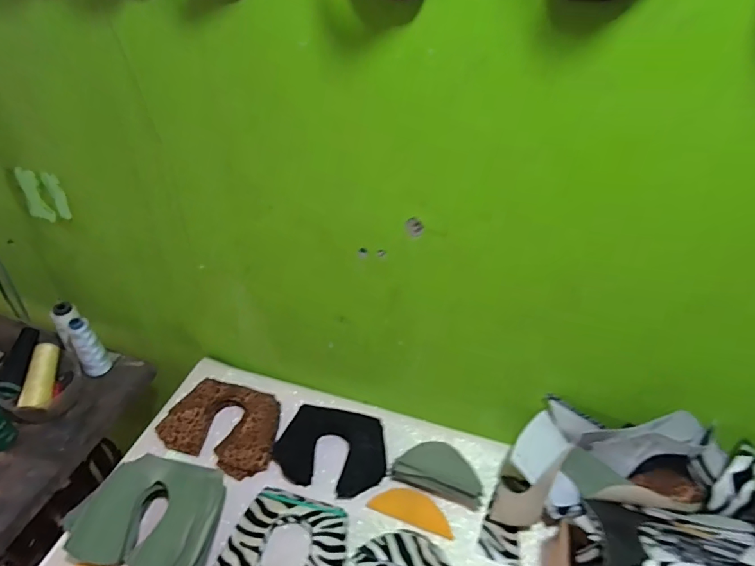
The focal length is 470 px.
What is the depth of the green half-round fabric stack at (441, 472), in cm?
65.7
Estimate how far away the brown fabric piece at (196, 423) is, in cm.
73.0
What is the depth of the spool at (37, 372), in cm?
76.6
